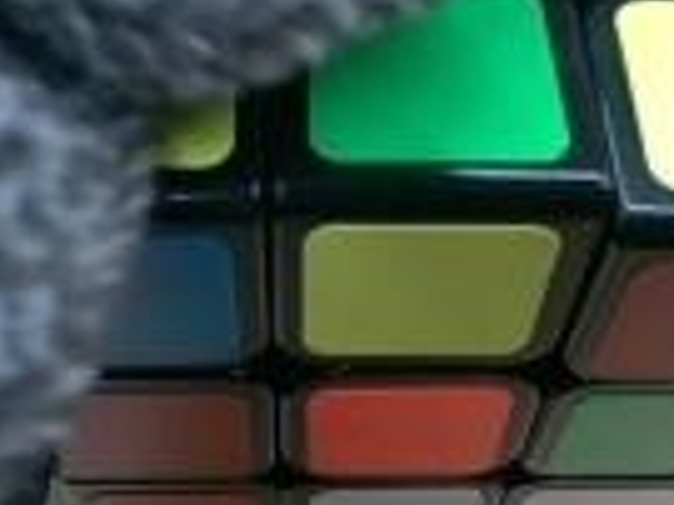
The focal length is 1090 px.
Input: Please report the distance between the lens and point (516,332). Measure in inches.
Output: 3.0
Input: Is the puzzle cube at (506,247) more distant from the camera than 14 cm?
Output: nope
